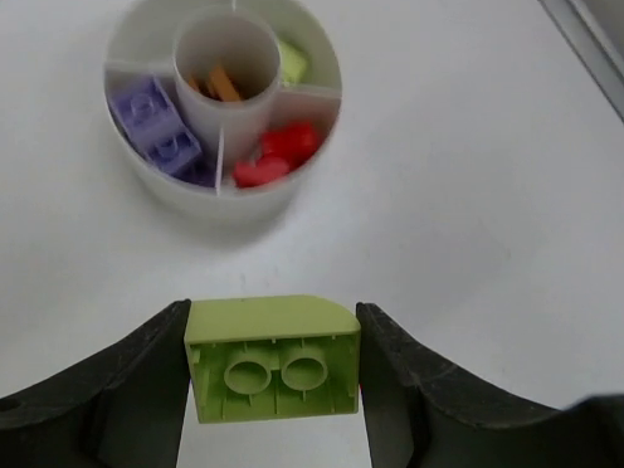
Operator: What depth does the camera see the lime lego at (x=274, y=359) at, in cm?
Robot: 13.0
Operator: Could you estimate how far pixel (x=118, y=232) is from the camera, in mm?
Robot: 363
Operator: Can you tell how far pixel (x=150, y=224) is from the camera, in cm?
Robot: 36.9
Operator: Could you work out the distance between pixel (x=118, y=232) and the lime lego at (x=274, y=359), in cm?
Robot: 27.1
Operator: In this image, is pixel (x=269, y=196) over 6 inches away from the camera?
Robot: Yep
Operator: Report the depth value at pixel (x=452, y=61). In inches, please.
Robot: 17.9
